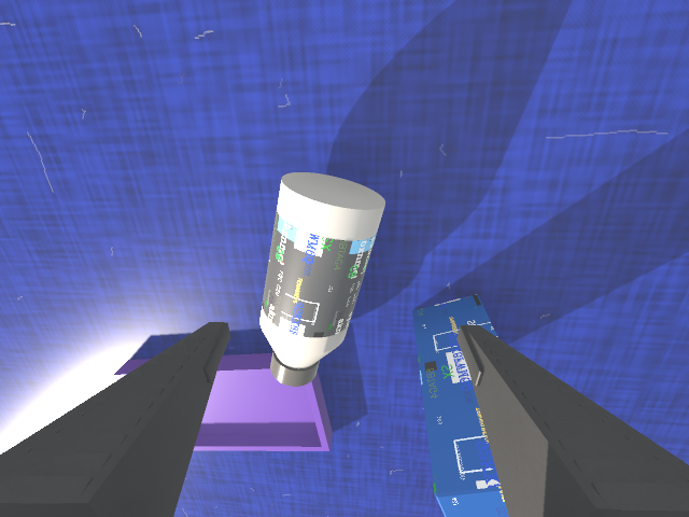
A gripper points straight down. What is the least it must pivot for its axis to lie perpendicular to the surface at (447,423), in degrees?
90
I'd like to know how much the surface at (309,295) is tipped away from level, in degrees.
4
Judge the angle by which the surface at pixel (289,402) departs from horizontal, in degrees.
0
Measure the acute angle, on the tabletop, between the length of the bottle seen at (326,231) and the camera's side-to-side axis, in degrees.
76
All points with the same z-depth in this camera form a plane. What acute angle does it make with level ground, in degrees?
26
